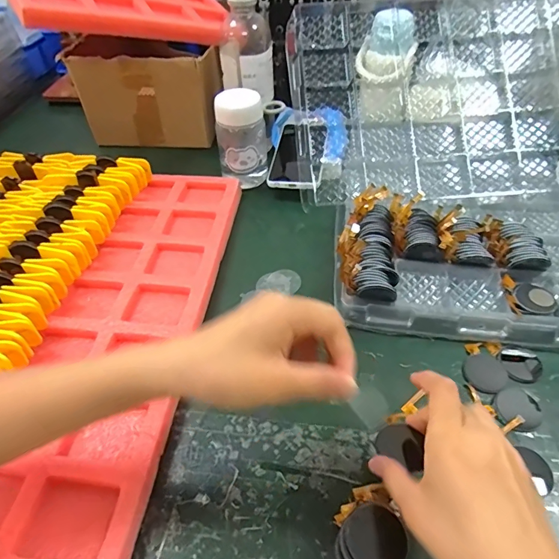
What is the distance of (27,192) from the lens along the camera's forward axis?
0.533 metres

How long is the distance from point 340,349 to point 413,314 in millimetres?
195

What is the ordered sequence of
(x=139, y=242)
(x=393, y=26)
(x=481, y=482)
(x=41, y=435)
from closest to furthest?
(x=481, y=482)
(x=41, y=435)
(x=139, y=242)
(x=393, y=26)

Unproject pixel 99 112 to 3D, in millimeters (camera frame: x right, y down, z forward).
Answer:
(-308, -285, 703)

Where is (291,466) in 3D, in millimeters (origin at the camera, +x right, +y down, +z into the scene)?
(10, 161, 354)

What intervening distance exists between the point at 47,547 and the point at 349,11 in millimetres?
695

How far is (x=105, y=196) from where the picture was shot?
20.54 inches

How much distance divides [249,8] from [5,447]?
598mm

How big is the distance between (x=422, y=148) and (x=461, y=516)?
472 mm

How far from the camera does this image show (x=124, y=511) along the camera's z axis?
308 mm

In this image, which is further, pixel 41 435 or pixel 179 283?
pixel 179 283

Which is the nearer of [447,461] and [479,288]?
[447,461]

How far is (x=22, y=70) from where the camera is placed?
861mm

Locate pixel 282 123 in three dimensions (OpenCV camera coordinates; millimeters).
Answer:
(5, -264, 693)

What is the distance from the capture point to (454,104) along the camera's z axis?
58.0 cm

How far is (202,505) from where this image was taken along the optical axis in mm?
334

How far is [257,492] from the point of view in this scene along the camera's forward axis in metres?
0.340

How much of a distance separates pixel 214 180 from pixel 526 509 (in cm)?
53.6

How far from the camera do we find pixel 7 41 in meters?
0.815

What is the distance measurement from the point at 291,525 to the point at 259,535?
26mm

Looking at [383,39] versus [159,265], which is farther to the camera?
[383,39]

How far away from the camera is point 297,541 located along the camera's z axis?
316 millimetres

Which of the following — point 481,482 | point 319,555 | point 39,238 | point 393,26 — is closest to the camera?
point 481,482
